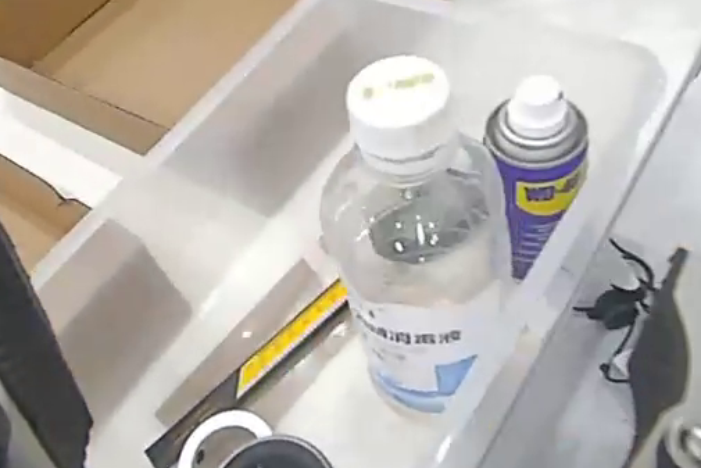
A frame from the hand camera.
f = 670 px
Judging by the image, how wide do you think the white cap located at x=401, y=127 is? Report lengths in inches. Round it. It's about 1 in across.
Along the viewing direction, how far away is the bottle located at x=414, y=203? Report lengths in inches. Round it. That's 8 in.
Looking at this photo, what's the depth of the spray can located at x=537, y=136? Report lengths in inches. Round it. The depth is 11 in.
